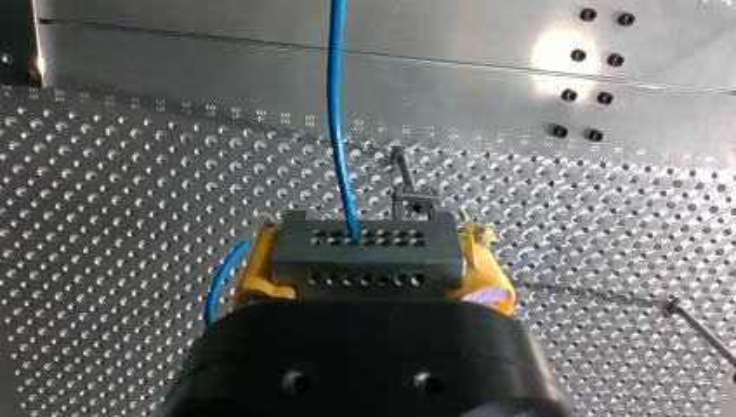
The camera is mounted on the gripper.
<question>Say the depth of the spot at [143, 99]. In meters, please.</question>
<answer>0.422</answer>
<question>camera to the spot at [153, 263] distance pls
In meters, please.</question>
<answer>0.475</answer>
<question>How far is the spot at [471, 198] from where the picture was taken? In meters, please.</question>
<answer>0.460</answer>
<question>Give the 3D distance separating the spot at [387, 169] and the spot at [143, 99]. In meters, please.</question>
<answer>0.207</answer>
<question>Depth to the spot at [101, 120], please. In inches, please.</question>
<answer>16.8</answer>
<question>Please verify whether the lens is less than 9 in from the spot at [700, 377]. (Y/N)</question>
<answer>N</answer>
